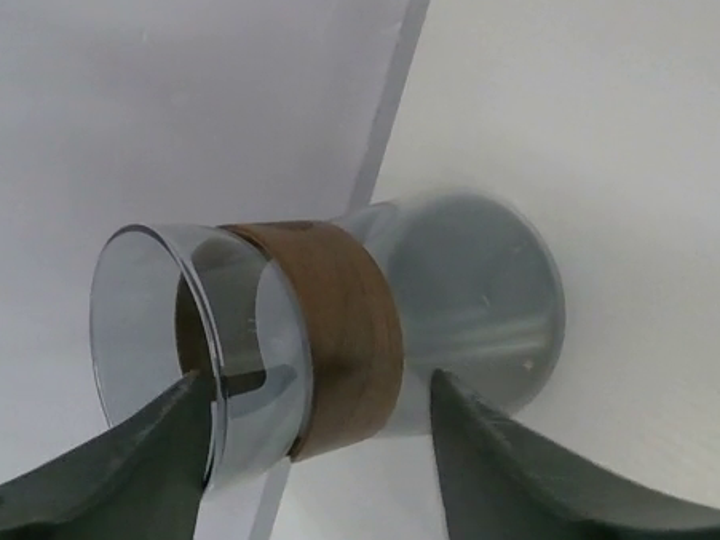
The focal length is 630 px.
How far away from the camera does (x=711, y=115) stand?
6.73 inches

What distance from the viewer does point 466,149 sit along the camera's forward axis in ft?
0.744

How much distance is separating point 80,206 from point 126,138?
0.049 m

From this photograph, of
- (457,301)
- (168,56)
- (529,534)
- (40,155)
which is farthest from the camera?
(40,155)

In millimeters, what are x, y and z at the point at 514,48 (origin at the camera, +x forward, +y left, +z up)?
(210, -50, 72)

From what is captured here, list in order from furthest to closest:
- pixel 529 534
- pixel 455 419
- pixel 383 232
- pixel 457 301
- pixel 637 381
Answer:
pixel 383 232 → pixel 457 301 → pixel 637 381 → pixel 455 419 → pixel 529 534

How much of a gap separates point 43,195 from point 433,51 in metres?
0.244

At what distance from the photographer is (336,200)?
10.68 inches

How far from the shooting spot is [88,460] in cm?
8.8

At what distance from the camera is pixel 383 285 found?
17.7cm

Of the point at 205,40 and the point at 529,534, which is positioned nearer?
the point at 529,534

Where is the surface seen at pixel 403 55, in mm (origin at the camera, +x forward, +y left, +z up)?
(244, -16, 82)

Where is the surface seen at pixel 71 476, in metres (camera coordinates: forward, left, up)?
(0.081, 0.039, -0.028)

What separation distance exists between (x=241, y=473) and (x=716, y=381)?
13.1 centimetres

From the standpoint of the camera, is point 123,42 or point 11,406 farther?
point 11,406

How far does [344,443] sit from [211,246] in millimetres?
66

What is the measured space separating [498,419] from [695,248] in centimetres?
10.1

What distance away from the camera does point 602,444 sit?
0.198m

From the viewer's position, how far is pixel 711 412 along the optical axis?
0.176 meters

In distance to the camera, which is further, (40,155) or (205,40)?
(40,155)

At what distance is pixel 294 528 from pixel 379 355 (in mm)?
195

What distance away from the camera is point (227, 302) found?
0.459ft

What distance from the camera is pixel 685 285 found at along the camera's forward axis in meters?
0.178
